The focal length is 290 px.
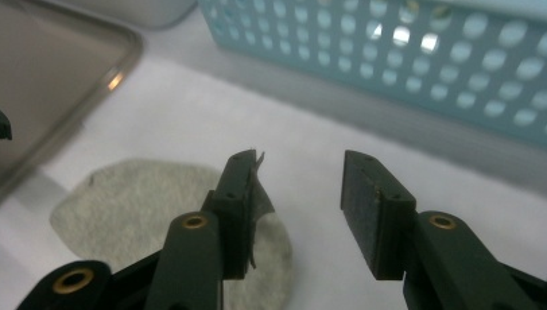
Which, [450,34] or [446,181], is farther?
[446,181]

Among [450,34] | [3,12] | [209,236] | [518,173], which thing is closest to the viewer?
[209,236]

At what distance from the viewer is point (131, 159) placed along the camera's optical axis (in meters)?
0.205

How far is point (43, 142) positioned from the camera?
0.224 meters

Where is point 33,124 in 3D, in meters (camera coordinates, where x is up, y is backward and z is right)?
(0.025, -0.234, -0.194)

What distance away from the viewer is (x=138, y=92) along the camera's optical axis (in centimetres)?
23.7

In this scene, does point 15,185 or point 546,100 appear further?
point 15,185

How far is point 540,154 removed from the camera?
0.169 metres

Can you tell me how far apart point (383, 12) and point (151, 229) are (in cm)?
17.5

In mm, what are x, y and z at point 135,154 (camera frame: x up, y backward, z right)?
(1, -208, -98)

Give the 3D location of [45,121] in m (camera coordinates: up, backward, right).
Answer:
(0.027, -0.234, -0.184)

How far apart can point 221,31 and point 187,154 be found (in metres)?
0.104

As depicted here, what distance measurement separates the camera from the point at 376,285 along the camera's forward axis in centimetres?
14.8

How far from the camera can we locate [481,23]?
0.130 metres

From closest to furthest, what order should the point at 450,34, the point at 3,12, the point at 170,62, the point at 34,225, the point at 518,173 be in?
the point at 450,34 < the point at 518,173 < the point at 34,225 < the point at 170,62 < the point at 3,12

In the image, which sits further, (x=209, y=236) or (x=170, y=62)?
(x=170, y=62)

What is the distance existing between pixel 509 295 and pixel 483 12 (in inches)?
4.97

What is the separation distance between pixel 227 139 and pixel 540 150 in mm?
191

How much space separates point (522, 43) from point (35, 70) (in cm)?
35.8

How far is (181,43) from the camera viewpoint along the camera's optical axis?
259 millimetres

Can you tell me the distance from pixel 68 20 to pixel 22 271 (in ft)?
0.820

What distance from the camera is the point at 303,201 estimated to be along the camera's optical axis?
0.175m

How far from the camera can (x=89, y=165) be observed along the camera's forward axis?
208mm
